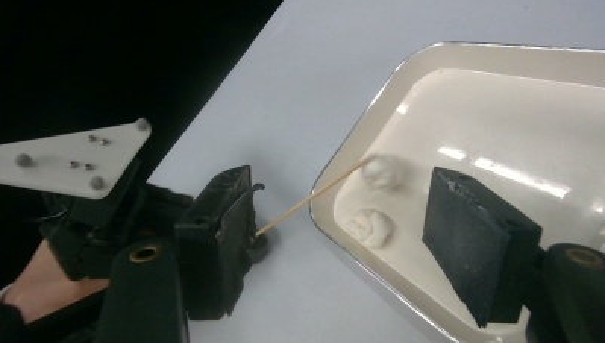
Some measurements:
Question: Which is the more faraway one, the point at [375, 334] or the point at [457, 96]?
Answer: point at [457, 96]

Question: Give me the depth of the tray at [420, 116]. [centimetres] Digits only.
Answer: 22.3

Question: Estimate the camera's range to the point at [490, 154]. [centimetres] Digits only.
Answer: 18.0

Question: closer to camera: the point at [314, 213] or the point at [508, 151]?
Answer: point at [508, 151]

